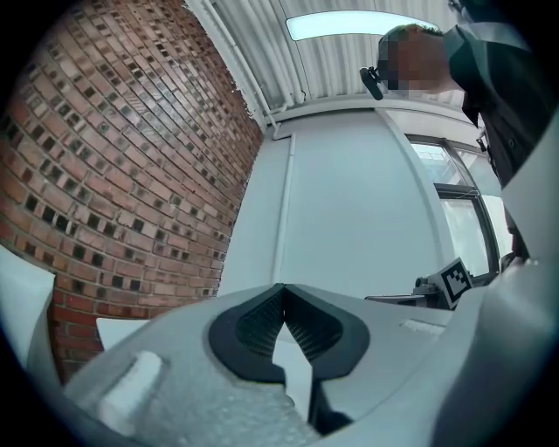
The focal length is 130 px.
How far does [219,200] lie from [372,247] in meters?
0.935

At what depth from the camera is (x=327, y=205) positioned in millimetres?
770

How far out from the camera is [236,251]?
0.851 meters

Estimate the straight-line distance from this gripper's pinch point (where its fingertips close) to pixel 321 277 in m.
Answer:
0.588

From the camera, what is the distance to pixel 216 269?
0.774m

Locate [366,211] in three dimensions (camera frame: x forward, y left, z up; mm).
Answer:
(670, -478, 50)

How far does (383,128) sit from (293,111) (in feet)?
3.139

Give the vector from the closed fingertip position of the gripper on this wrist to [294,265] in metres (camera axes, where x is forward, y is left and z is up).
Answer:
(0.577, -0.064, -0.190)

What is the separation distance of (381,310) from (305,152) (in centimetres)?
117.8

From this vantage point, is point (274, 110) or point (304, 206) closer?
point (304, 206)

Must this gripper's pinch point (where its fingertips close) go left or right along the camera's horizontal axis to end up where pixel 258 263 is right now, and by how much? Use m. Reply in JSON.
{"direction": "left", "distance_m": 0.142}

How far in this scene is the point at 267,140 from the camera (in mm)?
1320

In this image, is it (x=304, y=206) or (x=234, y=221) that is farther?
(x=234, y=221)

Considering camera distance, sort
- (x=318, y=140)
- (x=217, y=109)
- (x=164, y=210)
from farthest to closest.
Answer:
(x=318, y=140) → (x=217, y=109) → (x=164, y=210)

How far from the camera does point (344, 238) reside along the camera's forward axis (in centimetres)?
65.5

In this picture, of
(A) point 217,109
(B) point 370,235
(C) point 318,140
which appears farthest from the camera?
(C) point 318,140

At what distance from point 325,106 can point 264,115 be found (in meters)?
0.720

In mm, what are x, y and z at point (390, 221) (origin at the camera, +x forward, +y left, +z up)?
(599, -594, -4)

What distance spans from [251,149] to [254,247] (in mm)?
904

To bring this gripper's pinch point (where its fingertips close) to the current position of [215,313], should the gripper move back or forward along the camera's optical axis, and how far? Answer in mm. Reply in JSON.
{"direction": "back", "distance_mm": 56}

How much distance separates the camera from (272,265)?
722mm

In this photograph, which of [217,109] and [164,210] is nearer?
[164,210]

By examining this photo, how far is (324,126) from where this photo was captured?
1.129m

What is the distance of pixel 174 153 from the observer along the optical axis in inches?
19.85

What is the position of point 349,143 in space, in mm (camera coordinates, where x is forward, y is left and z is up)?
(922, -558, 631)

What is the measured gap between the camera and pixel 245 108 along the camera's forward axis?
1009 mm

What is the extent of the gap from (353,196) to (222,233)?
866 millimetres
